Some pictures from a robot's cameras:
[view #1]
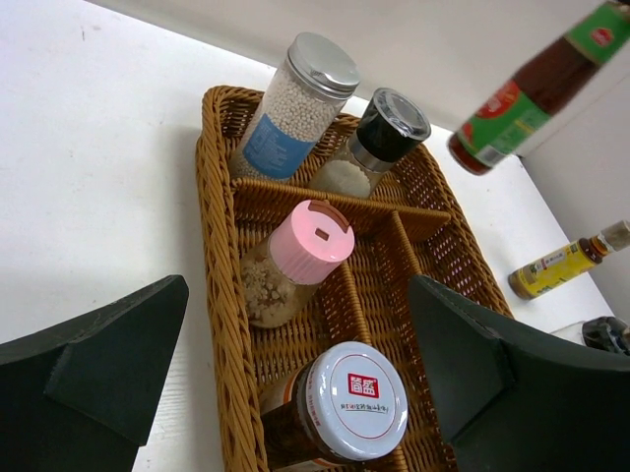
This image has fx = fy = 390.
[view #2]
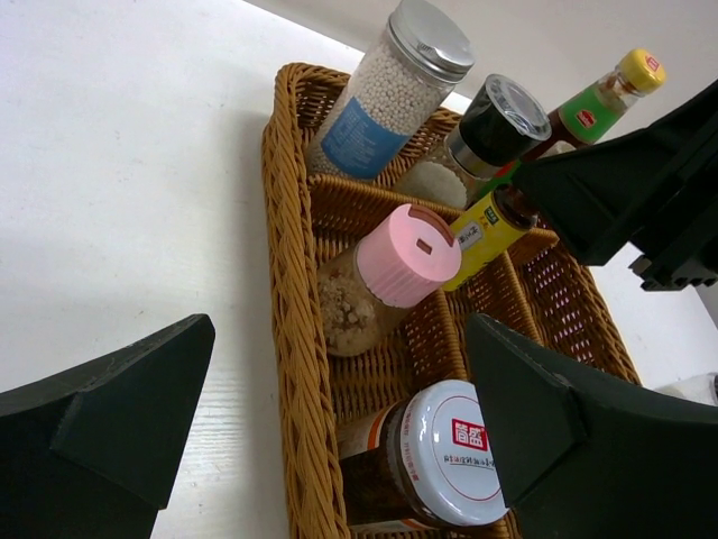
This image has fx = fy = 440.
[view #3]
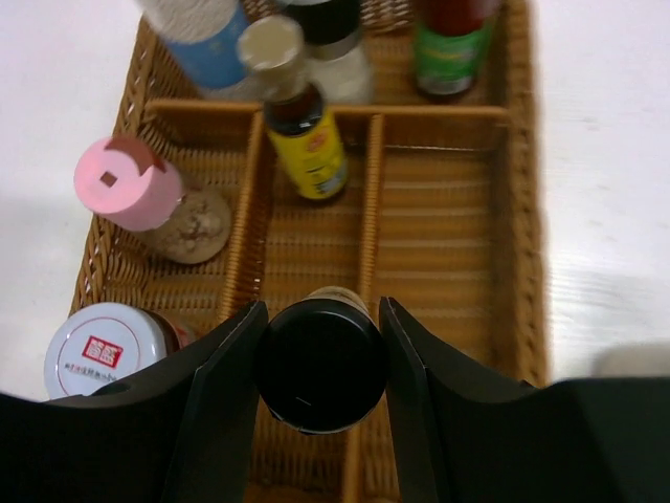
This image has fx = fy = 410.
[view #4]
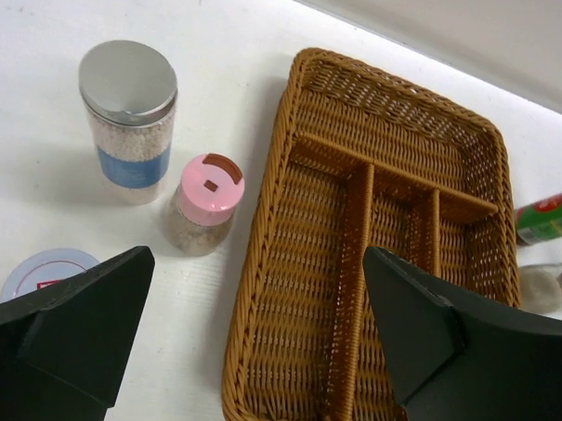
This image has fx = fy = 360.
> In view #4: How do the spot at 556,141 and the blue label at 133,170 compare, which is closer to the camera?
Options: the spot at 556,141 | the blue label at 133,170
the blue label at 133,170
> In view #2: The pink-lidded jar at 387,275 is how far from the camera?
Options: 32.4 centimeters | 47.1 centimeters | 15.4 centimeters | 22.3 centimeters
22.3 centimeters
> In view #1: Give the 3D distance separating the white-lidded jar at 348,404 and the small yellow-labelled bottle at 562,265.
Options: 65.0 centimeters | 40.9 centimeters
40.9 centimeters
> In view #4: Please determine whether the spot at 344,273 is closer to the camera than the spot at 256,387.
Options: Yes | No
No
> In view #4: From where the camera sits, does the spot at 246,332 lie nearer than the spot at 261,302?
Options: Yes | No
Yes
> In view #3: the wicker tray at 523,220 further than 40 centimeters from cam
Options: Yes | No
No
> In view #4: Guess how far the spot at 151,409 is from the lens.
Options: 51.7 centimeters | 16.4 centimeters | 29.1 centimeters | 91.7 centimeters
29.1 centimeters
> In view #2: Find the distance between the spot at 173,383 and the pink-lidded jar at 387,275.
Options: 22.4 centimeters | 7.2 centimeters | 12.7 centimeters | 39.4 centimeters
12.7 centimeters
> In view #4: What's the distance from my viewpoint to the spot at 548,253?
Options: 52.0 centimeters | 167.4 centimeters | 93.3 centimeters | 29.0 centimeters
52.0 centimeters
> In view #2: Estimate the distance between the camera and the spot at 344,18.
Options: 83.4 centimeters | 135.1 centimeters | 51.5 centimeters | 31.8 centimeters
51.5 centimeters
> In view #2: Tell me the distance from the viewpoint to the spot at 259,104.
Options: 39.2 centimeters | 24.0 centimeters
39.2 centimeters
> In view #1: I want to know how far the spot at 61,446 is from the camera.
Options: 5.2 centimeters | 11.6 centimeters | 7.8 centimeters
7.8 centimeters
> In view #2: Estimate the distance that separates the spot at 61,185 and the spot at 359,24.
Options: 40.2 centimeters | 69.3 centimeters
40.2 centimeters
